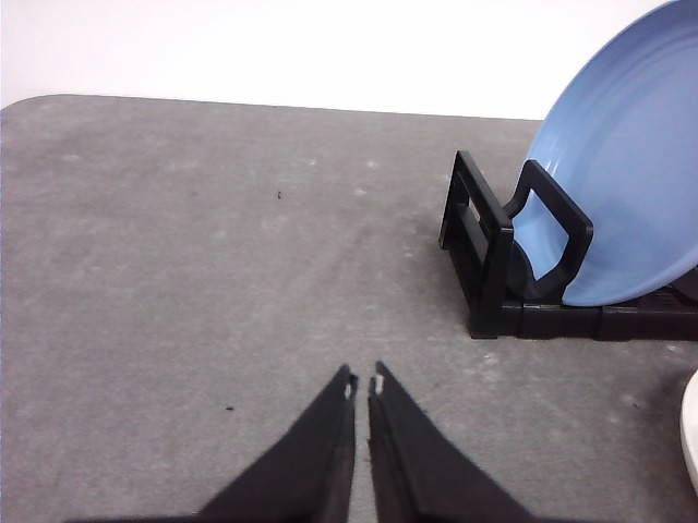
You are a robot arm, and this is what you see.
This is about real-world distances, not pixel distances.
Point x=502, y=157 and point x=532, y=369 sit about 357 mm from each other.
From the lens, point x=486, y=31 is about 655 mm away.
Of the two, point x=339, y=348 and point x=453, y=198, the one nearest the camera is point x=339, y=348.
Along the camera's viewing axis, point x=82, y=248 is 364 mm out.
Of point x=532, y=369 and point x=478, y=67, the lower depth value goes to point x=532, y=369.
